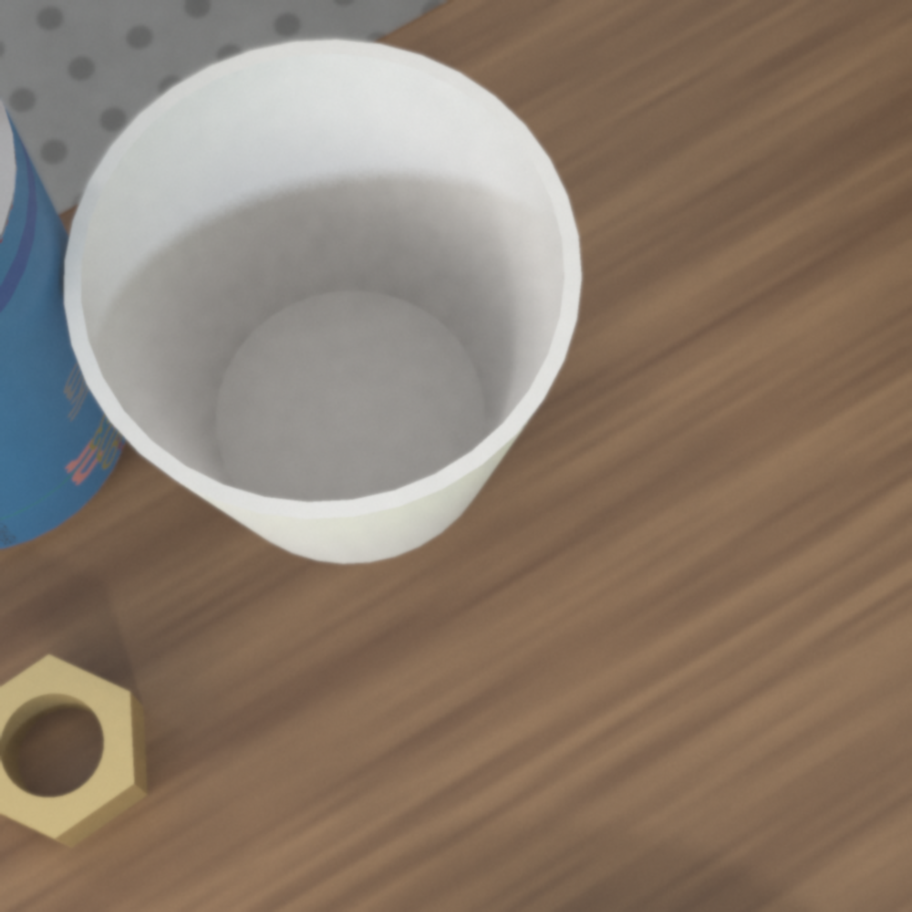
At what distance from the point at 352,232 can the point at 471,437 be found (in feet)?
0.167

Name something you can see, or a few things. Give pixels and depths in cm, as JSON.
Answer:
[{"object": "cup", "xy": [325, 291], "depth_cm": 43.0}]

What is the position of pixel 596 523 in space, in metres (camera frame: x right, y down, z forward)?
(0.030, 0.014, 0.419)

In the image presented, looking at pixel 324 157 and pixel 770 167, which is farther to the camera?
pixel 770 167

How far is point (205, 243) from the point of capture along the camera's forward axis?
392mm

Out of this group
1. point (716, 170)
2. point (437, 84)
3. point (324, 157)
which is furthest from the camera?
point (716, 170)

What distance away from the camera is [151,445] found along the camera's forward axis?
336mm

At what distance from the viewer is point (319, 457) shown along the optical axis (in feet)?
1.377

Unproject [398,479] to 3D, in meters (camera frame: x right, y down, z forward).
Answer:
(-0.012, 0.005, 0.418)

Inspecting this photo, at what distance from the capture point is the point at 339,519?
335mm

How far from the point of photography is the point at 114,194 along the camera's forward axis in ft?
1.165

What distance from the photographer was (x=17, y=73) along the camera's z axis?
1.174m

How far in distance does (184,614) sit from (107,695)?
0.096ft

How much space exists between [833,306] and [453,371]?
0.086m

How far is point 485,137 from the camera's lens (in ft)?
1.185

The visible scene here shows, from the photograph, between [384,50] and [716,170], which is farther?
[716,170]

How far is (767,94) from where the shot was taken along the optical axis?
0.449 meters

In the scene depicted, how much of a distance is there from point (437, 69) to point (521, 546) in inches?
4.34
